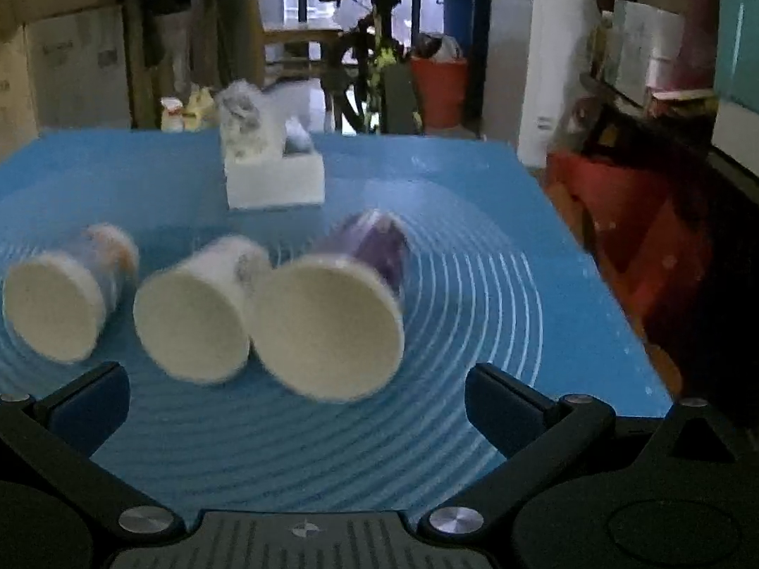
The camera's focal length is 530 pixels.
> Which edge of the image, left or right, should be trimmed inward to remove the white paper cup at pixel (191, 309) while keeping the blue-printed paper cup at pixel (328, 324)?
left
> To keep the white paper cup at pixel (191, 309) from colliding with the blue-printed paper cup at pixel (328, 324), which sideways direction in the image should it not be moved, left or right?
right
